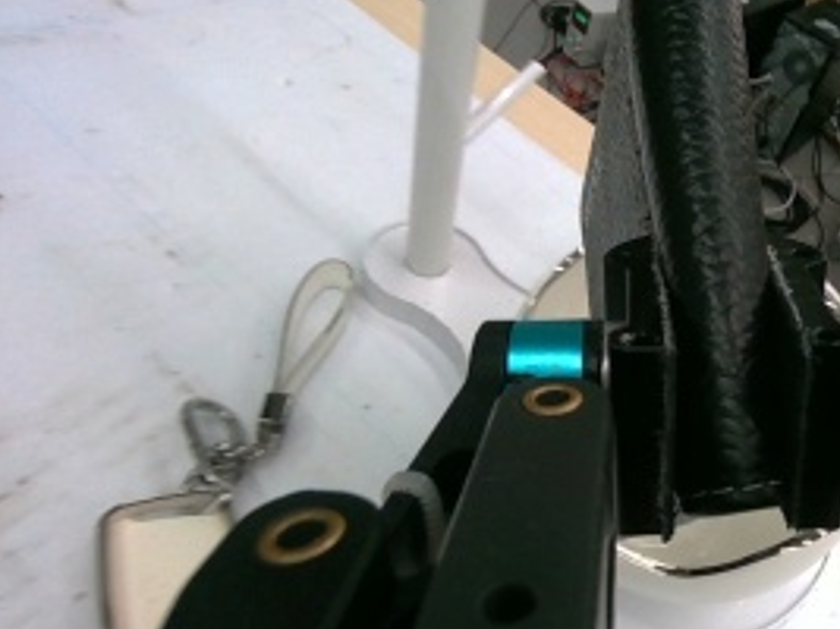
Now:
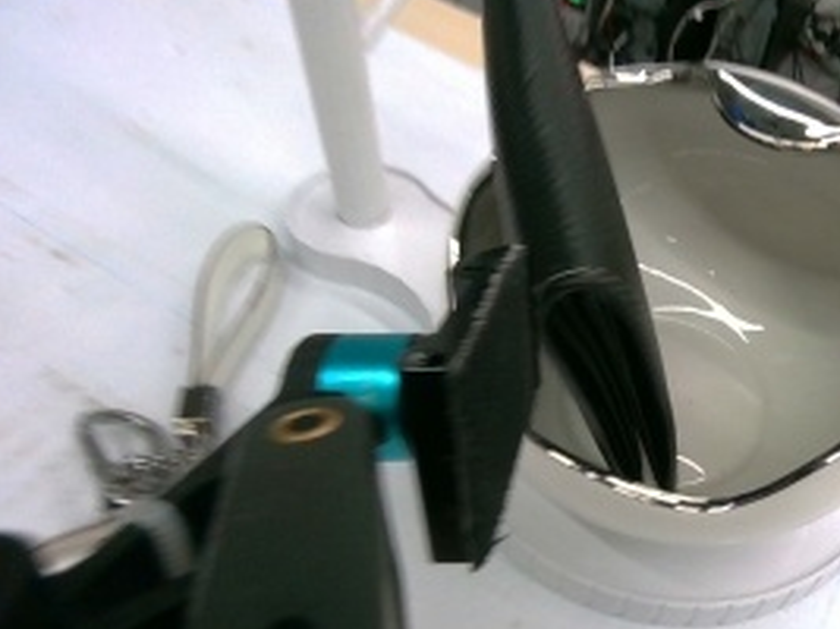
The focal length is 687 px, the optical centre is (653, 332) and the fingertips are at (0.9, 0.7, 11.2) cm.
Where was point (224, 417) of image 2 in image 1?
[293, 422]
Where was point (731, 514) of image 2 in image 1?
[691, 580]
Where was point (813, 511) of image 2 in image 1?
[754, 588]
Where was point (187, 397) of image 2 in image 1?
[267, 399]
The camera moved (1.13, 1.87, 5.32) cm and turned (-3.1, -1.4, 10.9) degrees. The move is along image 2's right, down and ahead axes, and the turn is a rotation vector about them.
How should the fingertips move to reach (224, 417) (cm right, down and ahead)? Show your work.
Match in image 1: (293, 422)
Lens distortion: small
Without the rotation = (293, 422) rotated by (3.1, 1.4, -10.9) degrees = (336, 447)
Disparity in x = 336 − 224 = 112 px
Pixels from centre = 336 − 653 = -317 px
Depth = (focal length × move right − pixels from centre × move ahead) ÷ disparity = (687 × 1.13 − (-317) × 5.32) ÷ 112 = (776.31 − (-1686.44)) ÷ 112 = 2462.75 ÷ 112 = 22.0 cm
Right of the camera ≈ -13.9 cm
Down from the camera ≈ 2.8 cm
Offset = (right, down, depth) − fingertips = (-13.9, 2.8, 22.0) − (0.9, 0.7, 11.2) = (-14.8, 2.1, 10.8) cm
Between the fingers? no
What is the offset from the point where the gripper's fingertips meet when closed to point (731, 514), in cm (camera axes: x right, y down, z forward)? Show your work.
Match in image 1: (691, 580)
Lens distortion: small, but there's too little parallax to triangulate reliably
Estimated depth ≈ 15.4 cm
Right of the camera = (x − centre x) × depth ÷ focal length = (731 − 653) × 15.4 ÷ 687 = 1.7 cm
Down from the camera = (y − centre y) × depth ÷ focal length = (514 − 332) × 15.4 ÷ 687 = 4.1 cm
Offset = (right, down, depth) − fingertips = (1.7, 4.1, 15.4) − (0.9, 0.7, 11.2) = (0.8, 3.4, 4.2) cm
Between the fingers? no
